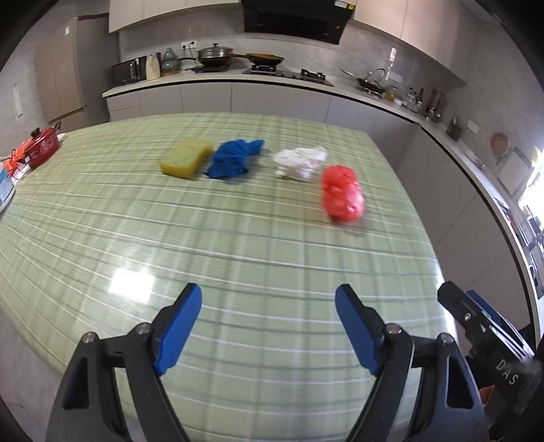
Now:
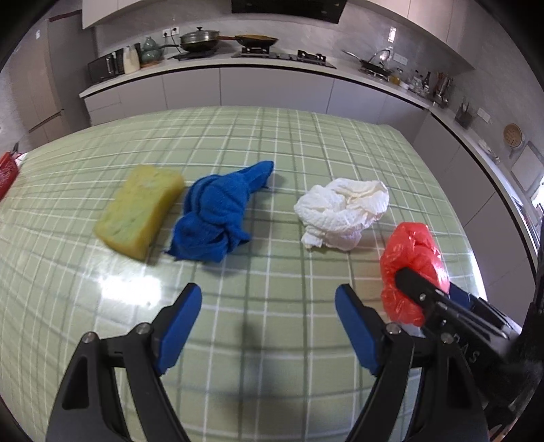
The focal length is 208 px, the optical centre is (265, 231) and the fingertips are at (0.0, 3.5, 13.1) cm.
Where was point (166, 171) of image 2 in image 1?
[205, 140]
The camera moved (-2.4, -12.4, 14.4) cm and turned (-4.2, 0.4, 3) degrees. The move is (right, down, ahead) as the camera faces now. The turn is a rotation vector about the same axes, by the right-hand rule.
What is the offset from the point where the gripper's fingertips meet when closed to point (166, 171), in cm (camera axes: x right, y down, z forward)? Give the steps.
Match in image 1: (205, 140)
Lens distortion: too large to triangulate
Depth ≈ 19.6 cm
Right of the camera ≈ -10.4 cm
Down from the camera ≈ -6.4 cm
From the fingertips = (right, down, depth) - fingertips = (-10.4, -6.4, 19.6) - (0.0, 3.5, 13.1) = (-10.4, -9.9, 6.5) cm
Is that point where the fingertips would close? no
